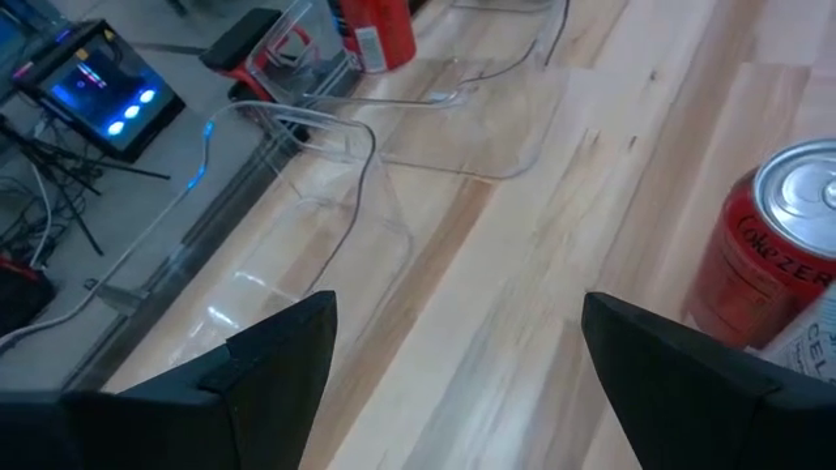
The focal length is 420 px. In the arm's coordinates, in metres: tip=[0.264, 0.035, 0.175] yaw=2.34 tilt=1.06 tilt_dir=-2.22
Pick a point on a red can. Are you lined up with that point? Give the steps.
Red can: pixel (767, 268)
Where the gripper would land if lowered vertically: (521, 458)
Offset right in the image ~ 0.105 m
Offset up in the image ~ 0.034 m
Image right, in the arm's axes = (cos(yaw), sin(yaw)) = (cos(2.34), sin(2.34)) = (-0.696, 0.718)
Image up, in the arm's axes = (-sin(yaw), cos(yaw)) = (-0.718, -0.696)
Move = offset right * image right + offset up * image up = 0.105 * (-0.696, 0.718) + 0.034 * (-0.718, -0.696) = (-0.097, 0.052) m
Goal = tip + move = (0.264, 0.035) + (-0.097, 0.052) = (0.167, 0.087) m
Distance to move = sqrt((-0.097)**2 + 0.052**2) = 0.110 m
Lined up (within 0.02 m)? 0.110 >= 0.02, so no
